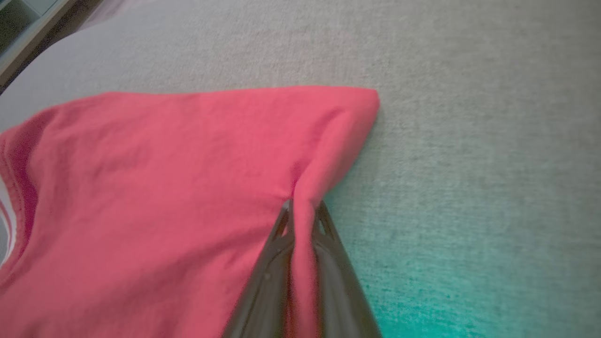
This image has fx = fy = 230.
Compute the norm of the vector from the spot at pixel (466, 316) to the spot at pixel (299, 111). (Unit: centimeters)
10.8 cm
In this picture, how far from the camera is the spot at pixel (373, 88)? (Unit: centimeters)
12.2 cm
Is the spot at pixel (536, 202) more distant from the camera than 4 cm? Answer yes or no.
yes
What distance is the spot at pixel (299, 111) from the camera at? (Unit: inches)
4.4 in
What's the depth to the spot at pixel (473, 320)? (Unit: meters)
0.080 m
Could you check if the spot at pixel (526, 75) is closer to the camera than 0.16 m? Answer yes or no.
yes
